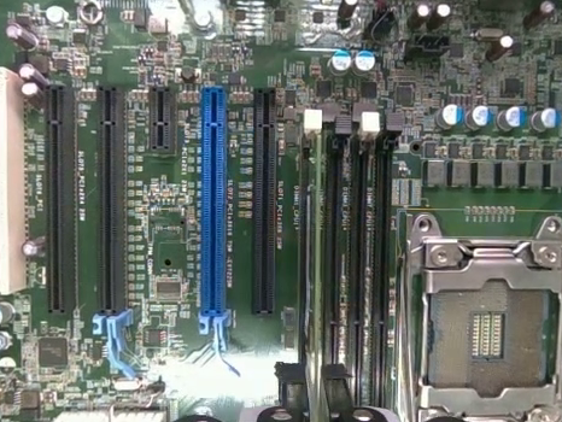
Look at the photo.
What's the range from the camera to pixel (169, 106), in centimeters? approx. 19.1 cm
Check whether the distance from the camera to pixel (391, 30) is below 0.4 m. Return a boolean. true
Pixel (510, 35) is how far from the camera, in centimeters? approx. 20.0 cm
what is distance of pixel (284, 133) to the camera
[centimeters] approx. 19.8 cm
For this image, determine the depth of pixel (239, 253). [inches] approx. 7.8 in
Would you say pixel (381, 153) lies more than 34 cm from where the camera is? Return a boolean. false
